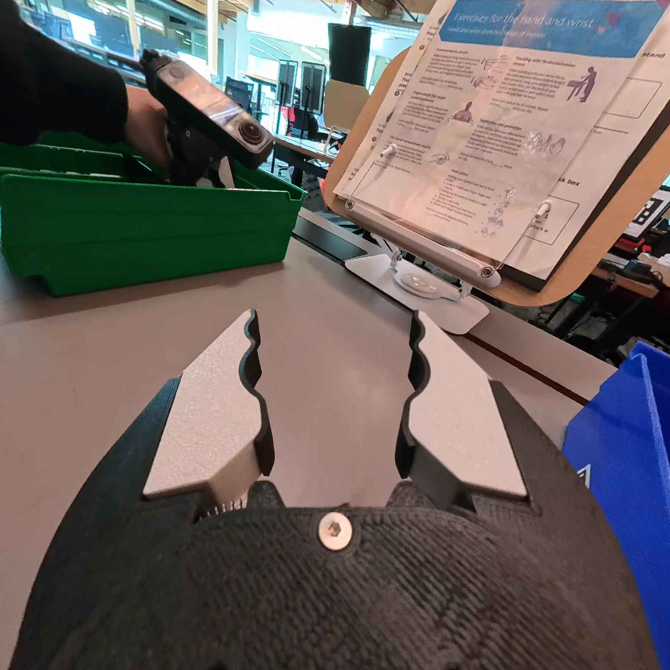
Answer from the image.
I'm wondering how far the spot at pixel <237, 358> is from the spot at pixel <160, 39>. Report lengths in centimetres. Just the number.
734.9
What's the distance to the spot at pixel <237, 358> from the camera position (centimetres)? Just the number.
9.6
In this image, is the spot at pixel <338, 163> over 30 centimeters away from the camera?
Yep.
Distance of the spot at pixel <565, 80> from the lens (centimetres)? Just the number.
29.1
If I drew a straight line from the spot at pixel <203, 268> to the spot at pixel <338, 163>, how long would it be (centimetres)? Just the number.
24.0
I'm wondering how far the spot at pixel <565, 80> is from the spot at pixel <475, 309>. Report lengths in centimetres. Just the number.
28.4
